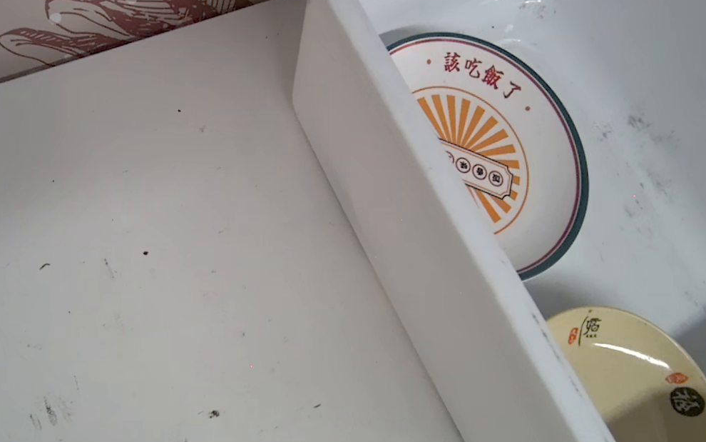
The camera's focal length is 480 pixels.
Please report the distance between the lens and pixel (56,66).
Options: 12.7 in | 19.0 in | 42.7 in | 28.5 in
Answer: 12.7 in
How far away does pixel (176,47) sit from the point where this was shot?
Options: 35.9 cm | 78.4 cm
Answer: 35.9 cm
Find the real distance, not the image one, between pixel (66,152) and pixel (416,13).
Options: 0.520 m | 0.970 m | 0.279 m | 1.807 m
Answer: 0.279 m
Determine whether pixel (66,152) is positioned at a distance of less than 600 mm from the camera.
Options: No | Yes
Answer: Yes
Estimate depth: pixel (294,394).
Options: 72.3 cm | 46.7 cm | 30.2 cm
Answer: 30.2 cm
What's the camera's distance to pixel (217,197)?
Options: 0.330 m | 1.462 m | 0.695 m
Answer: 0.330 m
